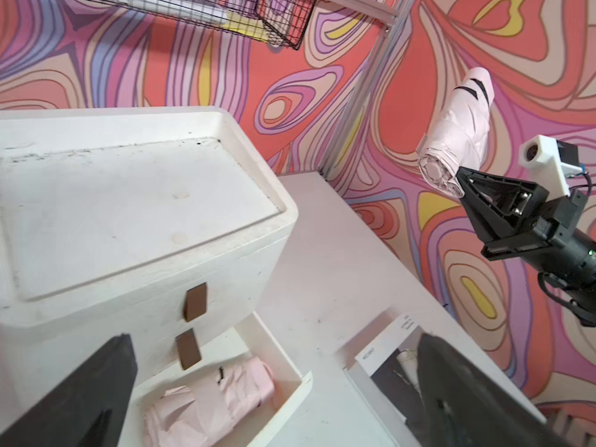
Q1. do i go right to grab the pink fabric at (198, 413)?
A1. no

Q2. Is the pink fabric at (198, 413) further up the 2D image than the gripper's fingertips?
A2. no

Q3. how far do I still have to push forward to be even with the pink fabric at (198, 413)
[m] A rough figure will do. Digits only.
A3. 0.13

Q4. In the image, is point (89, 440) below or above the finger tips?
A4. below

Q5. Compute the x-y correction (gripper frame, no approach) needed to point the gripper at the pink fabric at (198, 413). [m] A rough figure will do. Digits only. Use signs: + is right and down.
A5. [-0.09, 0.29]

